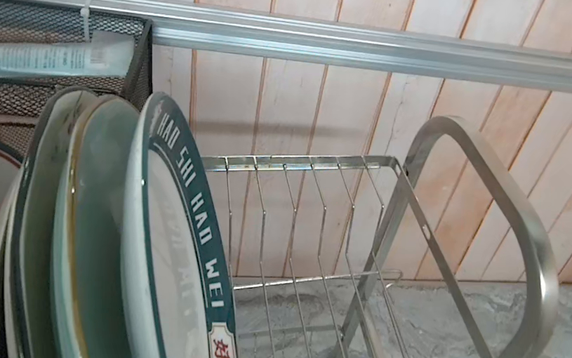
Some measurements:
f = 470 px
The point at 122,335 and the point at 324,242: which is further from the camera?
The point at 324,242, by depth.

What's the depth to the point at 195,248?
Depth: 13.0 in.

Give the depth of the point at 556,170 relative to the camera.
25.1 in.

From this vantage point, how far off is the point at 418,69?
I'd estimate 18.5 in.

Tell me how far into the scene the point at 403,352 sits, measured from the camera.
Estimated at 25.3 in.

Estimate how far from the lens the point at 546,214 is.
Close to 27.3 in.

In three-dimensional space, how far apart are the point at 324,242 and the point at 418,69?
My estimate is 12.0 in.

